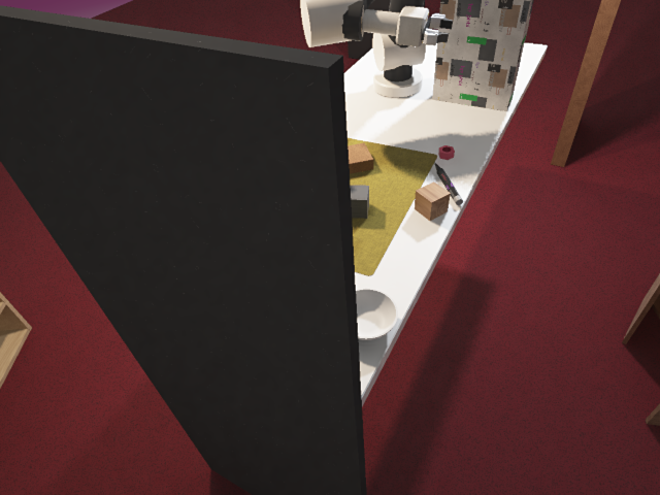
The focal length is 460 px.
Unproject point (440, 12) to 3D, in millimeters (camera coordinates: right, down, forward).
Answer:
(267, -565, 1104)

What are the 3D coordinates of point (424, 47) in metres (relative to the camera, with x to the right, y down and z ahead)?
(0.250, -0.529, 1.214)

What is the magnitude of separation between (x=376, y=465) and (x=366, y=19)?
1237 millimetres

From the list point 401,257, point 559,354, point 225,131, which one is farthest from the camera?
point 559,354

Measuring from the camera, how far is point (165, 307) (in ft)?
2.282

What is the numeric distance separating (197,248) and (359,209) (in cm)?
45.4

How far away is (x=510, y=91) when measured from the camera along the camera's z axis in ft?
3.766

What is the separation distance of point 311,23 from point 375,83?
1.294ft

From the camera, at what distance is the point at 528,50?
56.91 inches

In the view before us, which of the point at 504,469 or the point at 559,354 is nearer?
the point at 504,469

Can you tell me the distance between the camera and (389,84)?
127.2 cm

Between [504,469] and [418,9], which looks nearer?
[418,9]

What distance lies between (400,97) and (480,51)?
24.1 centimetres

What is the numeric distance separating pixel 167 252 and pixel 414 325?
1.349 metres

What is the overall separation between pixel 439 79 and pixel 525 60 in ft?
1.229

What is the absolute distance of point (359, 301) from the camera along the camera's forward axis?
76.3 centimetres

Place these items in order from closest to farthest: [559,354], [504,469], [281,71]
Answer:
[281,71] → [504,469] → [559,354]

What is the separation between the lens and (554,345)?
166.2 centimetres

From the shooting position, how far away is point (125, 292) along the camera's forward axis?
2.429ft

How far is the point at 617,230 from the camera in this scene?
6.738 feet

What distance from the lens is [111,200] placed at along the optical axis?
0.547m

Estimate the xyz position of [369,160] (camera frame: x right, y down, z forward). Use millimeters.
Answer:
(89, -195, 1027)
